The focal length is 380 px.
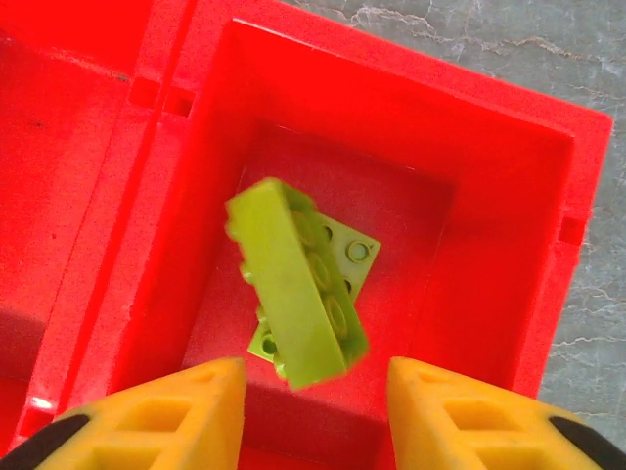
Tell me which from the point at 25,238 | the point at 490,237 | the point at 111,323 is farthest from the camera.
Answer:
the point at 25,238

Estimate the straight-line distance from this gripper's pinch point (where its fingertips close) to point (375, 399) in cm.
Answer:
9.7

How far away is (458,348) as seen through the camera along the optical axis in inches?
5.37

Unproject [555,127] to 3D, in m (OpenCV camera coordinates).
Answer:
(0.066, -0.029, 0.105)

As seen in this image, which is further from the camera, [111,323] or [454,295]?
[454,295]

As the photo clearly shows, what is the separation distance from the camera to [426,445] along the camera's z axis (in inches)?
2.52

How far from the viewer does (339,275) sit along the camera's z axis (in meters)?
0.141

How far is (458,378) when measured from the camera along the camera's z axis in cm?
7.8

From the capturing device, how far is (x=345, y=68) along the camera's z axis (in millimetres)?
106

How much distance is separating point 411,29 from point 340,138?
2.73 inches

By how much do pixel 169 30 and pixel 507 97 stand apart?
0.093 m

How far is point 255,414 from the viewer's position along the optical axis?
17.3 cm

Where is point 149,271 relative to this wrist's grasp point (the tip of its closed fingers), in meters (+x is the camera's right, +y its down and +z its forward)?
(-0.044, -0.025, 0.005)

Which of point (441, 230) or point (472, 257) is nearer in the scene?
point (472, 257)

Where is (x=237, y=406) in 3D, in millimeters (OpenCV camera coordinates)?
(-17, 38, 83)

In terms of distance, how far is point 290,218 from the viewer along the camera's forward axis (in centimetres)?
12.2

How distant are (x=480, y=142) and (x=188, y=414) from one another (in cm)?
11.4

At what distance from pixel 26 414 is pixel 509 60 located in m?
0.231

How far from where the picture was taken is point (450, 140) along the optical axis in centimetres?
13.2

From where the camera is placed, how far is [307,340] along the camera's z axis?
11.7 centimetres

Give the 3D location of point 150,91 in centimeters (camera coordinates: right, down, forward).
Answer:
(-4.3, -3.6, 9.9)

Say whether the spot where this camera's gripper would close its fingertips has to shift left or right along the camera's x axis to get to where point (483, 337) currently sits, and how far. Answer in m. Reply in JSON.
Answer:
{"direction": "right", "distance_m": 0.053}

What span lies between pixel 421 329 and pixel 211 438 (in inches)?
4.93

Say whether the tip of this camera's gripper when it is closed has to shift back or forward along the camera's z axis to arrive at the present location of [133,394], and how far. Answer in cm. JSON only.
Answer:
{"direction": "back", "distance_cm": 2.2}

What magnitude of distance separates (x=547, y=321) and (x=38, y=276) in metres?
0.199

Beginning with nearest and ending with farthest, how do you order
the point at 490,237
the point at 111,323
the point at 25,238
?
the point at 111,323
the point at 490,237
the point at 25,238

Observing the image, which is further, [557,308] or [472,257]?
[472,257]
